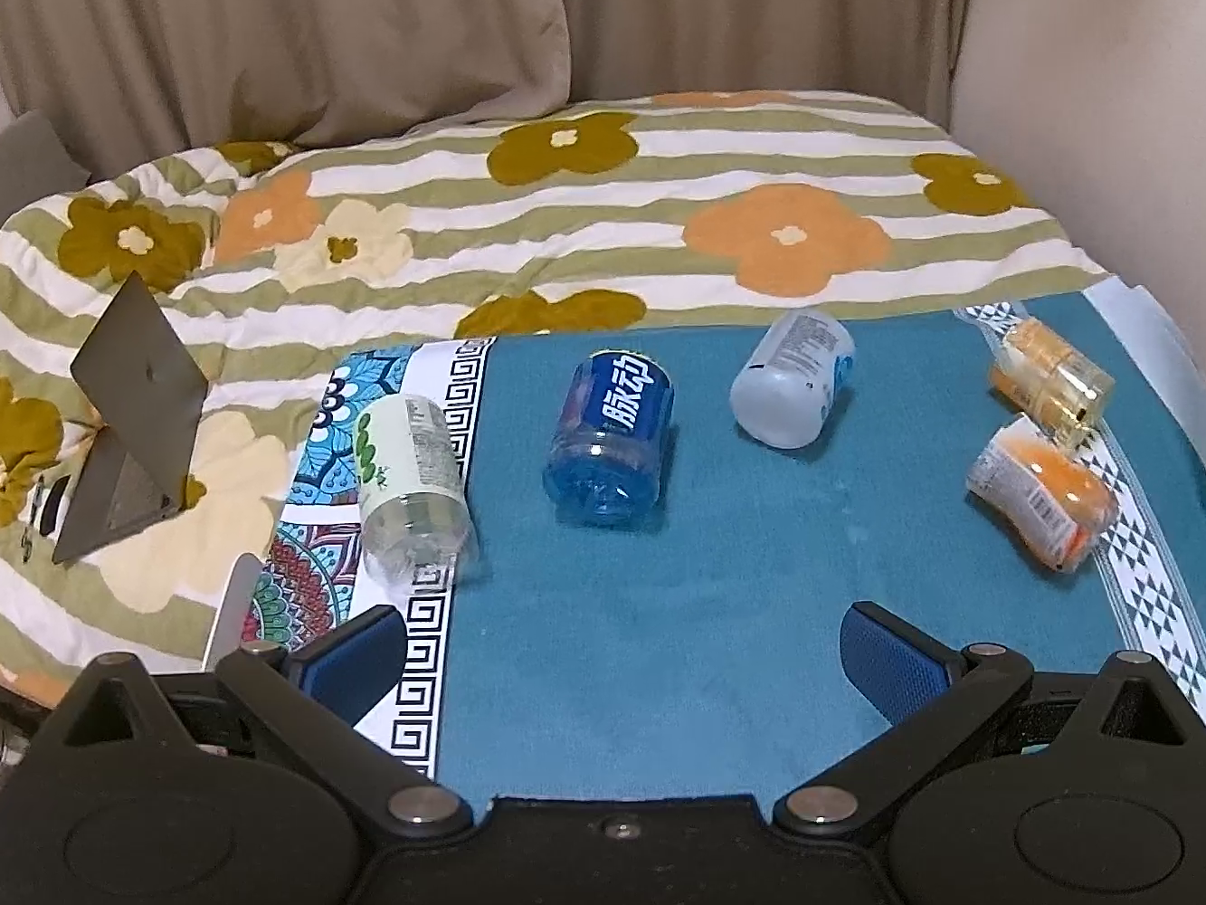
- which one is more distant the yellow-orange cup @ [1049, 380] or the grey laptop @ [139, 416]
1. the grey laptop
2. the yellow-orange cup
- 1
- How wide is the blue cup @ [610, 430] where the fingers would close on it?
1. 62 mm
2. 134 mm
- 1
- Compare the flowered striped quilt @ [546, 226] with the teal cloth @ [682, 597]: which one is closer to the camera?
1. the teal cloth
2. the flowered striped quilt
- 1
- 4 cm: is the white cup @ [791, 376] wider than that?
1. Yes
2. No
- 1
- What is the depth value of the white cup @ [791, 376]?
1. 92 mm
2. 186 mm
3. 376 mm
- 3
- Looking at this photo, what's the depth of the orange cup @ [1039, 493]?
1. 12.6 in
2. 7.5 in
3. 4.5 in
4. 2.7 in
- 1
